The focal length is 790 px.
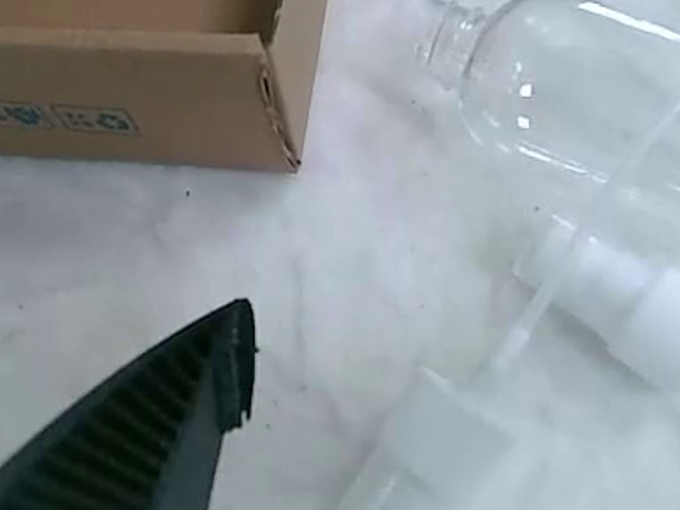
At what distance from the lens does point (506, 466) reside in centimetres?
17.1

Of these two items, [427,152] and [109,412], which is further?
[427,152]

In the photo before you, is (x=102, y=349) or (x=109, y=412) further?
(x=102, y=349)

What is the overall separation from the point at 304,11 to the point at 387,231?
55 millimetres

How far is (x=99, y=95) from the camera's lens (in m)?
0.17

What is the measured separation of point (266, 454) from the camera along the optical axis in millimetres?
175

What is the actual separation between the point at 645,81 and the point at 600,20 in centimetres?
2.1

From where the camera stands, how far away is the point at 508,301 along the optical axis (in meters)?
0.18

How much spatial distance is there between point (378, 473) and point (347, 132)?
8.3cm

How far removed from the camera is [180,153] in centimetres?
19.2

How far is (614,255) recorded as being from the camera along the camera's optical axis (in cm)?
17.7

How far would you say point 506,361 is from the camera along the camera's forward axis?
7.02 inches

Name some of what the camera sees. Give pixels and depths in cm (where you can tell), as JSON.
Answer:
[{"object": "clear cap", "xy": [415, 468]}, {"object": "uncapped bottle", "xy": [564, 71], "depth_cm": 20.1}]

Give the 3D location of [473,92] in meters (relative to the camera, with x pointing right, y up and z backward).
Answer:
(0.034, 0.041, -0.201)

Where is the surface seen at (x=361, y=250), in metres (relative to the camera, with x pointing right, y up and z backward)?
(0.005, 0.001, -0.190)

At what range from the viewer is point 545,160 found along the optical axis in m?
0.19
